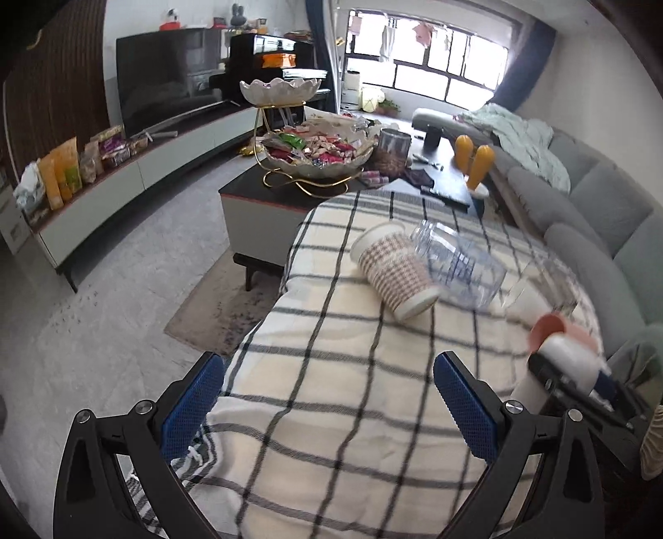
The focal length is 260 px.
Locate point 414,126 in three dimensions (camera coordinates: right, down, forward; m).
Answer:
(0.815, -1.463, 1.987)

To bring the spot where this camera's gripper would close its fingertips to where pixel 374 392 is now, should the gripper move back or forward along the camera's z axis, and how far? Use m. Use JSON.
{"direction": "forward", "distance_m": 0.080}

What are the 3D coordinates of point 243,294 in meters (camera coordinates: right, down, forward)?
(-0.306, 0.046, 0.888)

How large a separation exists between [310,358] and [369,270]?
0.357 feet

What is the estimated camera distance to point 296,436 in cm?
17.8

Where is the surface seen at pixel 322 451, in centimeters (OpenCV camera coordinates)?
(-0.5, 13.6, 17.2)

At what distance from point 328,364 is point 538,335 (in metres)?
0.268

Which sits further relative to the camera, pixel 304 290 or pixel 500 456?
pixel 304 290

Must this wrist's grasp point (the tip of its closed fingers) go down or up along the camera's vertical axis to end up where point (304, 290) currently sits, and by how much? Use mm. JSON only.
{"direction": "up", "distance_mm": 25}

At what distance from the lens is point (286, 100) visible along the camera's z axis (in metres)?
0.456

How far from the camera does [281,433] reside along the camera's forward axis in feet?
0.584

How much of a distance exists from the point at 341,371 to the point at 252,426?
9.4cm

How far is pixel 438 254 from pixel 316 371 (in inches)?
7.16

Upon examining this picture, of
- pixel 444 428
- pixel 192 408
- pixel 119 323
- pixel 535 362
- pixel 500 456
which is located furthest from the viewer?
pixel 119 323

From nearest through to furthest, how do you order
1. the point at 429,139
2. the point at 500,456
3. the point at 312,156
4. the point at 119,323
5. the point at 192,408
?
the point at 500,456 → the point at 192,408 → the point at 312,156 → the point at 119,323 → the point at 429,139

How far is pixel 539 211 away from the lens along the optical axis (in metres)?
0.897

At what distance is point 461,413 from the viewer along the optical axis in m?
0.077

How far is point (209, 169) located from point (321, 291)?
1.805 meters

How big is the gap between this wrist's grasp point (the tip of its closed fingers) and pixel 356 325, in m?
0.131

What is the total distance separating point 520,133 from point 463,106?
2.407 meters

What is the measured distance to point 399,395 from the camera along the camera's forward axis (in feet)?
0.687

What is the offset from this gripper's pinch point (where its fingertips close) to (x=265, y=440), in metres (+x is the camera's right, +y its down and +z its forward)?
(-0.051, 0.093, 0.042)

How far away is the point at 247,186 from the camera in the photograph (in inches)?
24.34

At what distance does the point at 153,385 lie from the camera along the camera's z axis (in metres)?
0.617

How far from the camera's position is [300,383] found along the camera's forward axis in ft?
0.693

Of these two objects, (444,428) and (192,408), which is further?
(444,428)

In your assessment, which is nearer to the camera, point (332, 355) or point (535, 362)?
point (535, 362)
